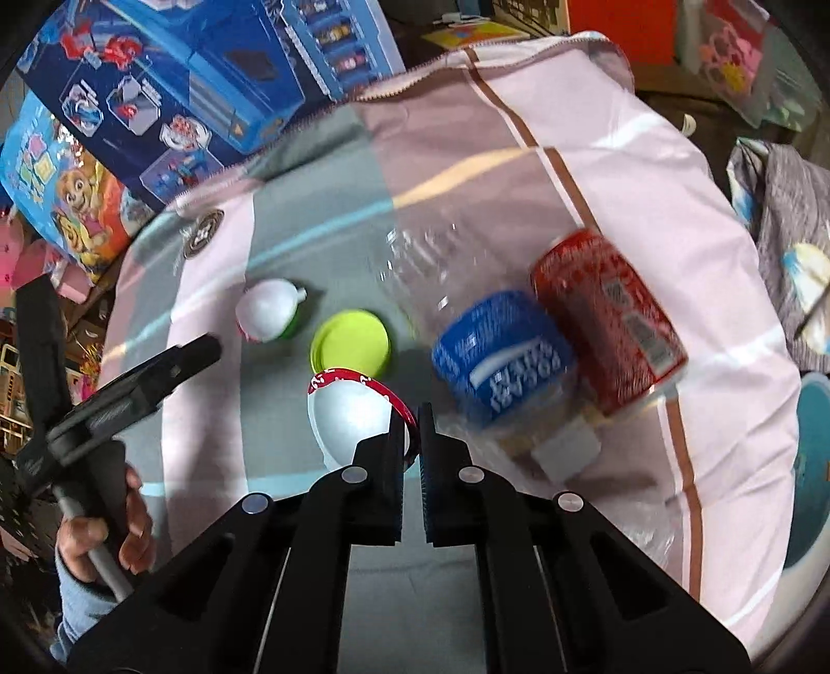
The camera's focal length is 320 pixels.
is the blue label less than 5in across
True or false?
True.
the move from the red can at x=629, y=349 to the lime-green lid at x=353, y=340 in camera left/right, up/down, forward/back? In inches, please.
left 5.4, then up 0.1, then forward 3.9
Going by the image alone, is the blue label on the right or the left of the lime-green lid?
right
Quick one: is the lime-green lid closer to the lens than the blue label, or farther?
farther
